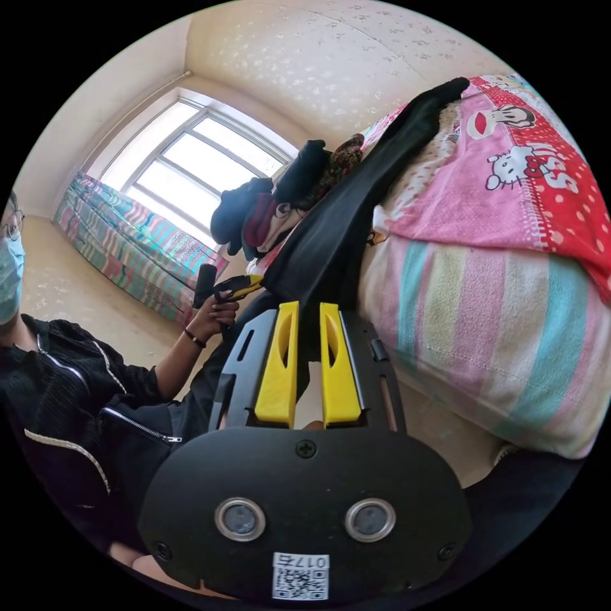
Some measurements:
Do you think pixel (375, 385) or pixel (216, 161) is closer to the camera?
Pixel (375, 385).
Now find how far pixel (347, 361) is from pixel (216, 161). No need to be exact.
Approximately 214 cm.
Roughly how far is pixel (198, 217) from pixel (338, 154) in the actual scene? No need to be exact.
Approximately 150 cm.
